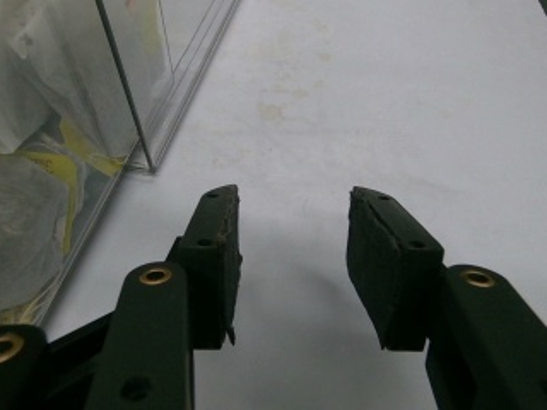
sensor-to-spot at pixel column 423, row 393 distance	0.104 metres.
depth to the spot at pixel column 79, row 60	0.096 metres.
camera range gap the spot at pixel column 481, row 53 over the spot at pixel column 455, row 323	0.135 metres.
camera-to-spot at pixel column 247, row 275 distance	0.120 metres.
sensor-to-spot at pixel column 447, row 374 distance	0.066 metres.
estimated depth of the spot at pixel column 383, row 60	0.190 metres.
